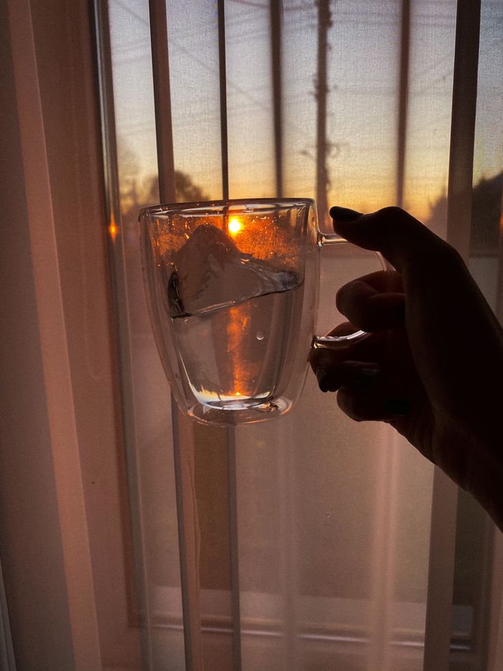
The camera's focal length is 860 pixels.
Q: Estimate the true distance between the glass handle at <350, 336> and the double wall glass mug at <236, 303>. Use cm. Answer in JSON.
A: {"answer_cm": 8.3}
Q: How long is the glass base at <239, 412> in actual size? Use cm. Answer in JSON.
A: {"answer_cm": 5.0}
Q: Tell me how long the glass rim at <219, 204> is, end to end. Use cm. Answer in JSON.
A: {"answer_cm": 7.8}
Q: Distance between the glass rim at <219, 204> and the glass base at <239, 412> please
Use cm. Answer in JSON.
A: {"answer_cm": 10.8}
